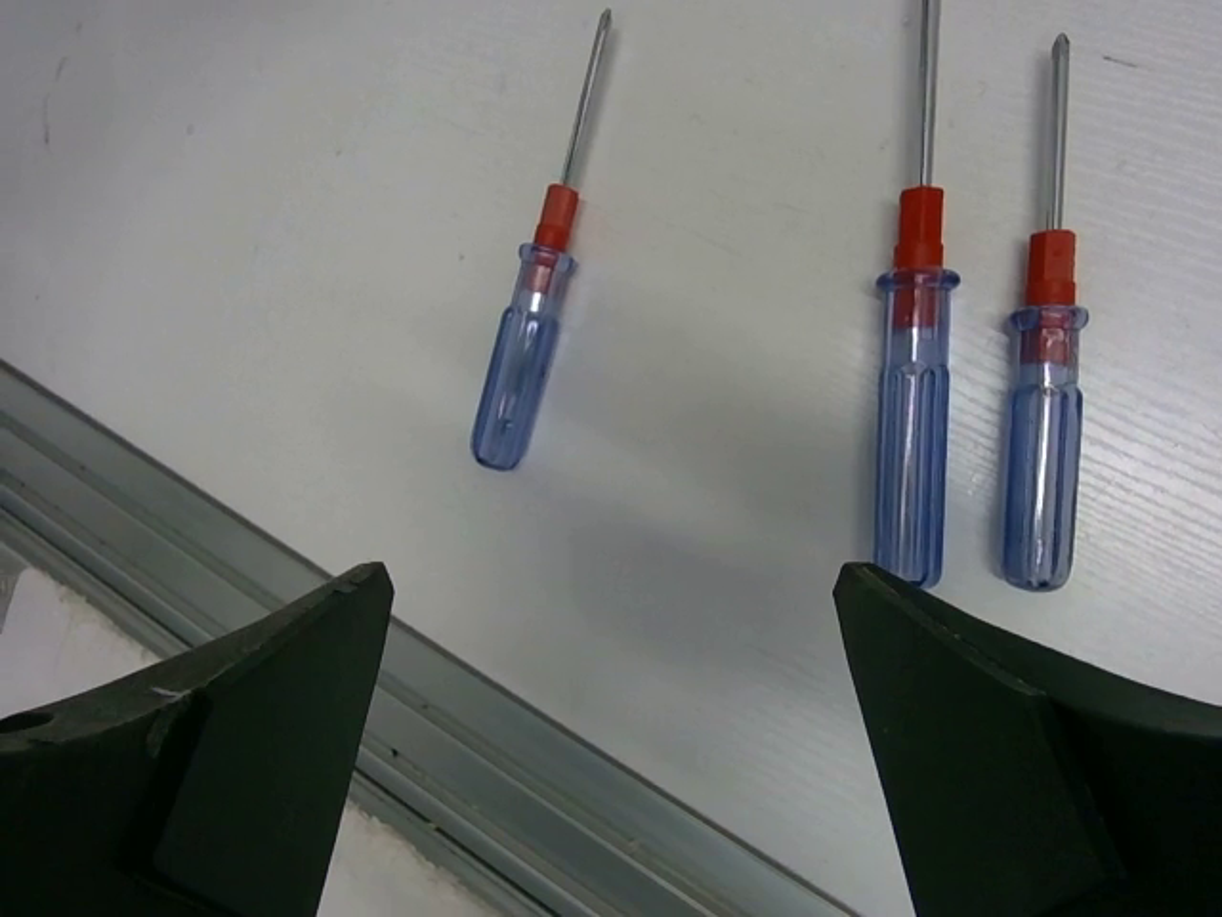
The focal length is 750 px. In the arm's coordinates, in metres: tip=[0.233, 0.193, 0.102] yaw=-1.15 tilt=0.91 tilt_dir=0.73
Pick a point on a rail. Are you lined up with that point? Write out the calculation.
Rail: pixel (480, 767)
Going straight down, the gripper lands at: (734, 533)
Gap right in the image ≈ -0.102 m
Gap up in the image ≈ -0.095 m
Image right, in the arm's axes = (cos(yaw), sin(yaw)) = (cos(-1.15), sin(-1.15)) = (0.408, -0.913)
Image up, in the arm's axes = (-sin(yaw), cos(yaw)) = (0.913, 0.408)
Move = gap right × image right + gap up × image up = -0.102 × (0.408, -0.913) + (-0.095) × (0.913, 0.408) = (-0.128, 0.054) m
Goal = tip + move = (0.233, 0.193) + (-0.128, 0.054) = (0.105, 0.247) m
Length of the move = √((-0.128)² + 0.054²) = 0.139 m
Lined up (within 0.02 m)? 0.139 ≥ 0.02, so no
